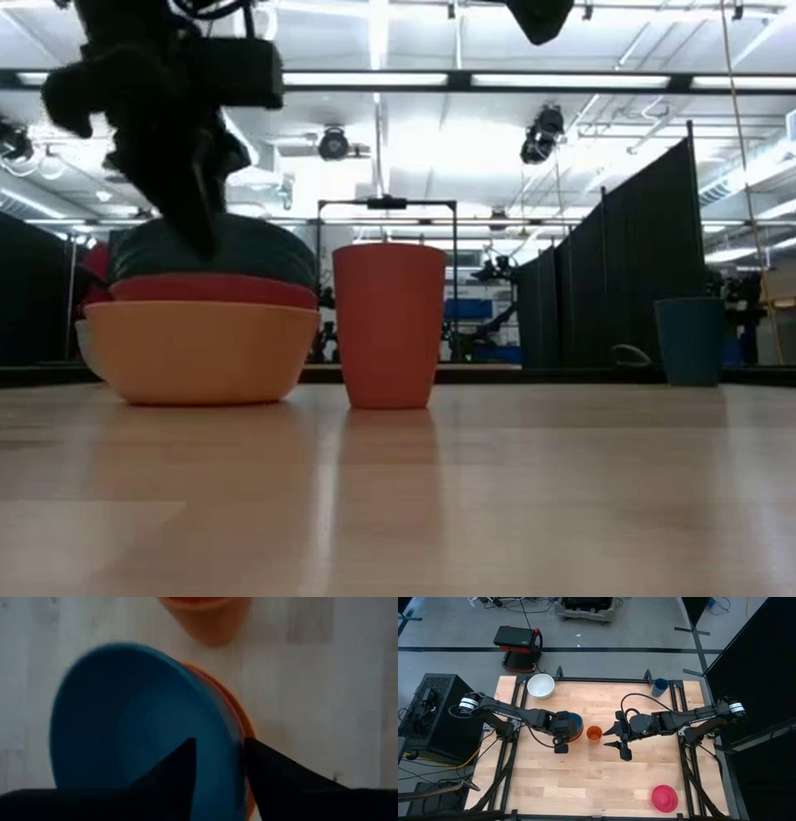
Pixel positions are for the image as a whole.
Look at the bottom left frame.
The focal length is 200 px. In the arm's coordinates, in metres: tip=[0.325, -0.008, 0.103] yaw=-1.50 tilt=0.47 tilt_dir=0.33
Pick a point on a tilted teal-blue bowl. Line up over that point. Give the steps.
Tilted teal-blue bowl: pixel (131, 722)
Where the gripper would land: (221, 743)
Offset right in the image ≈ -0.072 m
Offset up in the image ≈ 0.016 m
Image right, in the arm's axes = (cos(yaw), sin(yaw)) = (cos(-1.50), sin(-1.50)) = (0.071, -0.997)
Image up, in the arm's axes = (-sin(yaw), cos(yaw)) = (0.997, 0.071)
Move = offset right × image right + offset up × image up = -0.072 × (0.071, -0.997) + 0.016 × (0.997, 0.071) = (0.011, 0.073) m
New position = tip + move = (0.325, -0.008) + (0.011, 0.073) = (0.336, 0.065) m
Length of the move = √(0.011² + 0.073²) = 0.074 m
Lined up before the move (within 0.02 m)? 0.074 ≥ 0.02, so no
